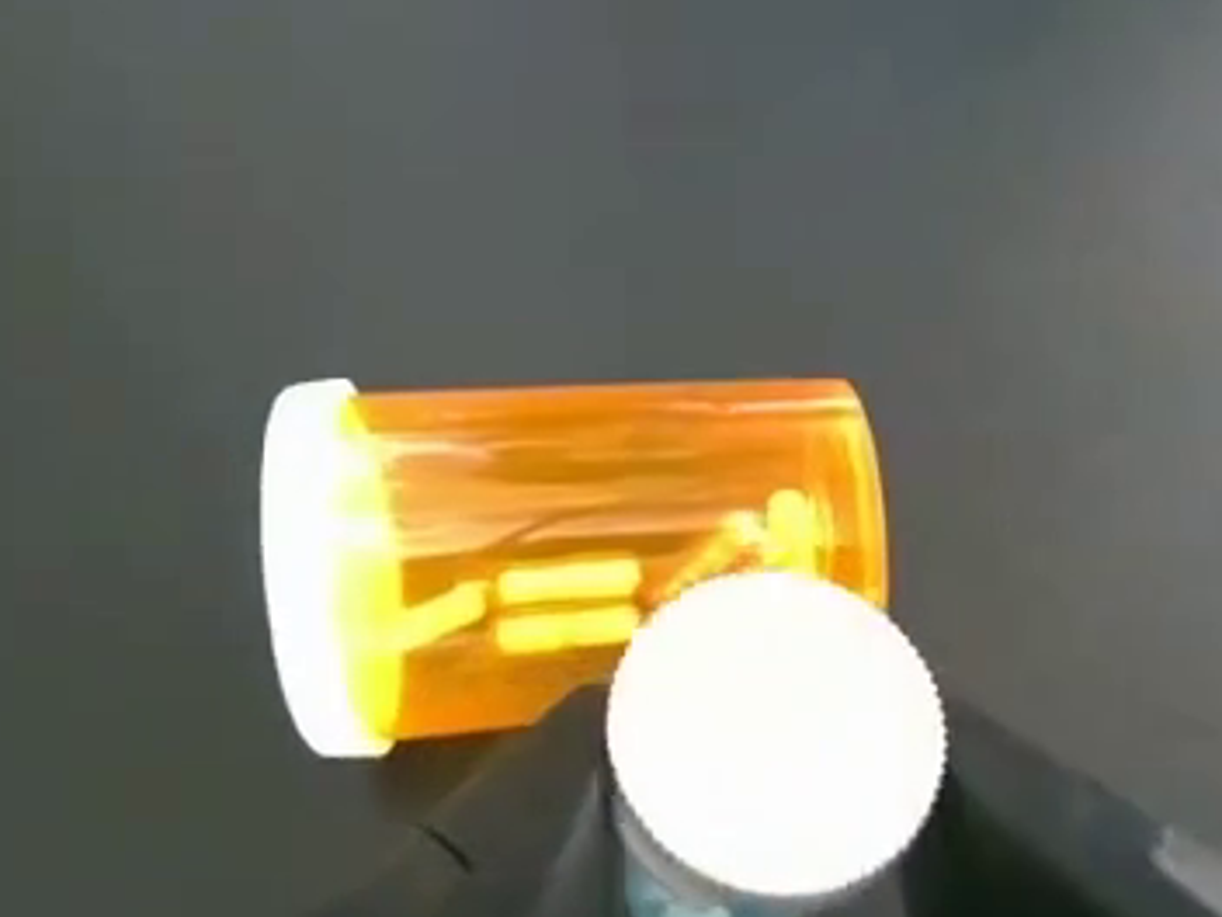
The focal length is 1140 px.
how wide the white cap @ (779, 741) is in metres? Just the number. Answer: 0.026
